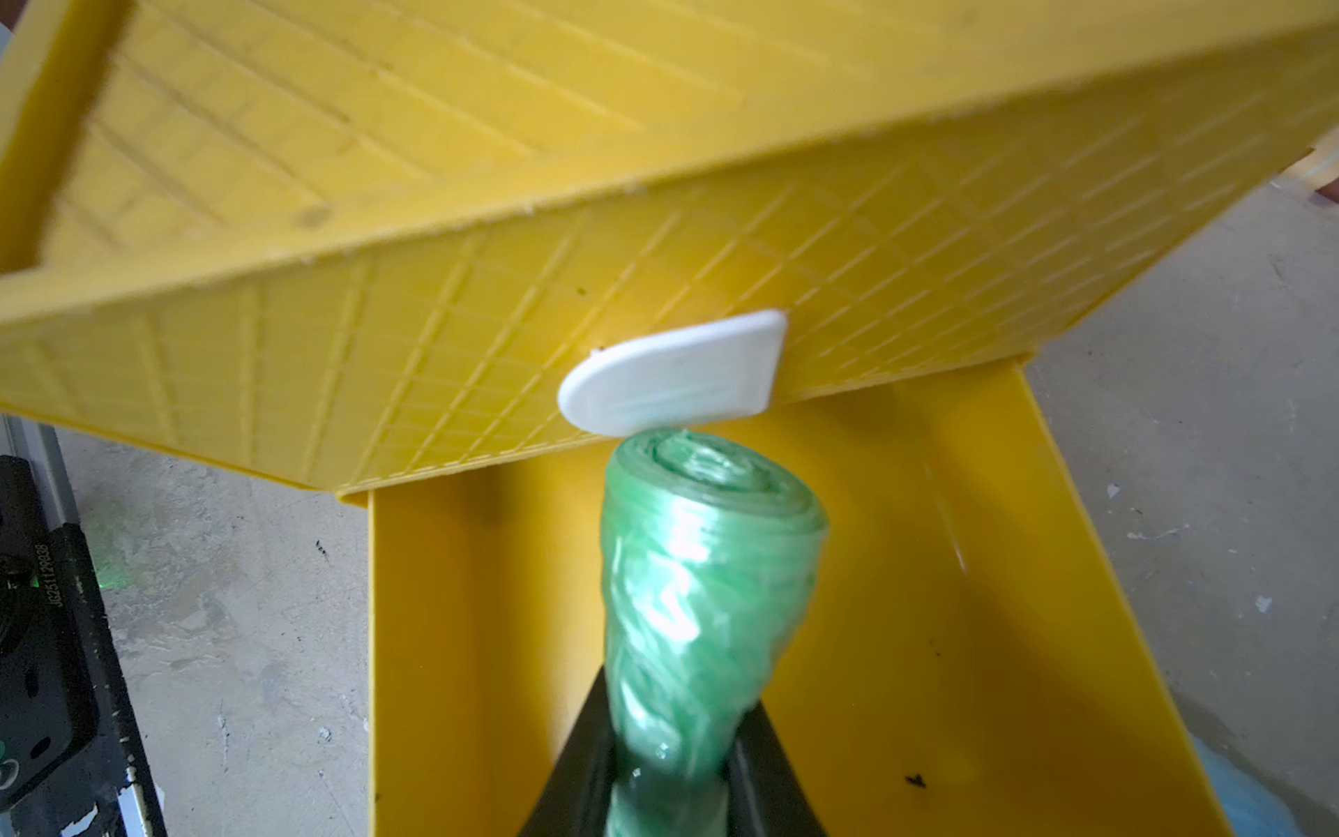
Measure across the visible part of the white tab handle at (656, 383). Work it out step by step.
True size ≈ 3.5 cm
Opposite edges: (559, 404), (780, 358)
Size in the image = √((780 - 559)² + (404 - 358)²) = 226 px
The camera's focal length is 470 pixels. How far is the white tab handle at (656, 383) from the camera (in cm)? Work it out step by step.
Depth = focal length × true size / size in the image = 470 × 3.5 / 226 = 7.3 cm
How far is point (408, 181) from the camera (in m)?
0.053
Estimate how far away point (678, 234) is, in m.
0.054
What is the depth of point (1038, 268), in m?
0.079
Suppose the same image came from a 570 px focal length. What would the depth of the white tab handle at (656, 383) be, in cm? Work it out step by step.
Depth = focal length × true size / size in the image = 570 × 3.5 / 226 = 8.8 cm
